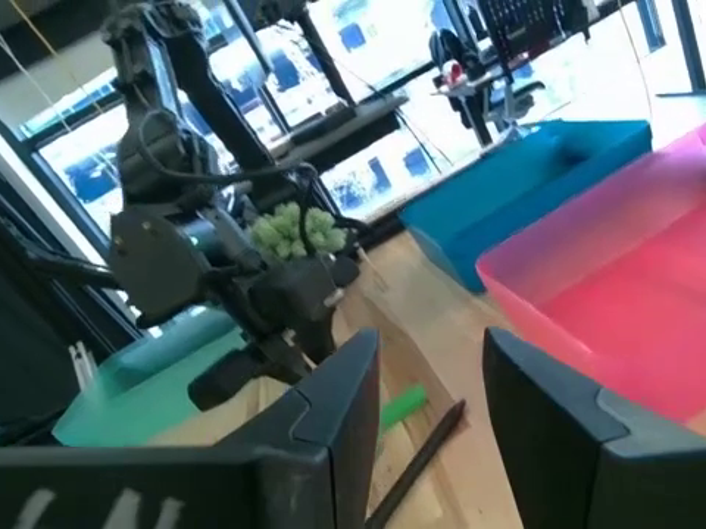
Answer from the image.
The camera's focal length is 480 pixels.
- Which of these two is further from the camera: the point at <496, 460>, the point at <567, 99>?
- the point at <567, 99>
- What's farther from the viewpoint: the point at <606, 94> or the point at <683, 250>?
- the point at <606, 94>
- hey which is further back, the point at <116, 356> or the point at <175, 172>
- the point at <116, 356>
- How much distance lies between the point at <606, 94> and the point at <175, 172>, point to point?
- about 379.2 centimetres
- What's the depth of the point at <461, 249> in this frame?
- about 46.5 centimetres
- How far from the point at <461, 249> is the point at <116, 356>?
- about 54.7 centimetres
